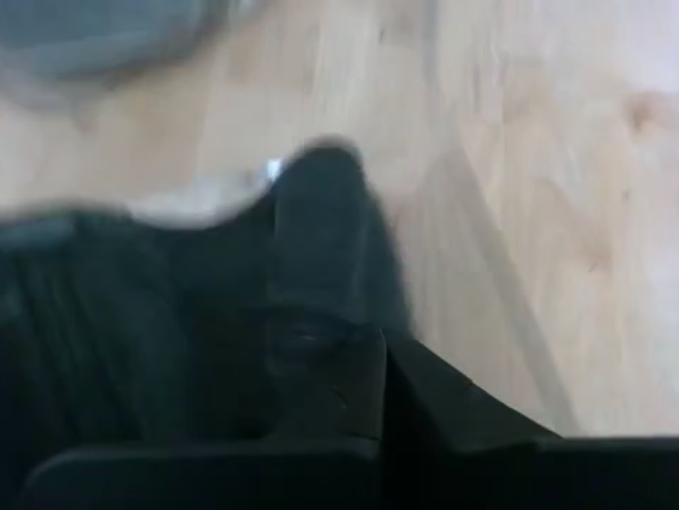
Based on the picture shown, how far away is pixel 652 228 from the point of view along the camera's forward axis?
8.06 inches

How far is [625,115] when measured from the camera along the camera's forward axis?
0.23m

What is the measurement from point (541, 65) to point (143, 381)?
0.23 m

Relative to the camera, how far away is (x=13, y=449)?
143mm

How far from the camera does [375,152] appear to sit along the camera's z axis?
0.21m

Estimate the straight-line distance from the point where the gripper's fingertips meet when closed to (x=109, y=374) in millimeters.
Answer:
96

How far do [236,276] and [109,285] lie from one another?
4.4cm

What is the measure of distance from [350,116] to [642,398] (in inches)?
6.68

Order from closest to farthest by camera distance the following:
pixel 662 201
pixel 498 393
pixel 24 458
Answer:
1. pixel 24 458
2. pixel 498 393
3. pixel 662 201

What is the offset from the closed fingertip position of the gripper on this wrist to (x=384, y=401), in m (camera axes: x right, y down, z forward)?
(-0.001, 0.003, -0.038)

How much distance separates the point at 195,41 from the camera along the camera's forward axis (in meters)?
0.23

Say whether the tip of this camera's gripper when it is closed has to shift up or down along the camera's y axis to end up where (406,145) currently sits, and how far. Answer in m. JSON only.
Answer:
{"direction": "up", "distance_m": 0.071}

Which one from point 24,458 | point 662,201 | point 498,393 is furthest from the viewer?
point 662,201

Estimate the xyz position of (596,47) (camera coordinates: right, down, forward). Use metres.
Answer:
(0.134, -0.109, 0.241)

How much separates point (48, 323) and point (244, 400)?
7.1cm

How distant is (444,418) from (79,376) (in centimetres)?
13.4

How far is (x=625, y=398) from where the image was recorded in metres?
0.18

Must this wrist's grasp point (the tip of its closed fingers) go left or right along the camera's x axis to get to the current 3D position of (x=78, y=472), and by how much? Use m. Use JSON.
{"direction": "left", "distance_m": 0.028}

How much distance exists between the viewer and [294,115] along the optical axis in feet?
0.70

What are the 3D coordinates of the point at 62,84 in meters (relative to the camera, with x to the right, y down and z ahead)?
(-0.129, -0.079, 0.210)

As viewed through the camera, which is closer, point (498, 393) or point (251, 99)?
point (498, 393)

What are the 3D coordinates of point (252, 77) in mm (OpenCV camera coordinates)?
(-42, -86, 220)

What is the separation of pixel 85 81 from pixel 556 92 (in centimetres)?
22.7

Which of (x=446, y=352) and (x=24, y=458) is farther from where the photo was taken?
(x=446, y=352)

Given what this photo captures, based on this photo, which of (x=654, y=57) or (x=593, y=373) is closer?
(x=593, y=373)

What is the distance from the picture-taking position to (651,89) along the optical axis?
23.3 centimetres

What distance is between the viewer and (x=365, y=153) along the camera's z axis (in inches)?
8.21
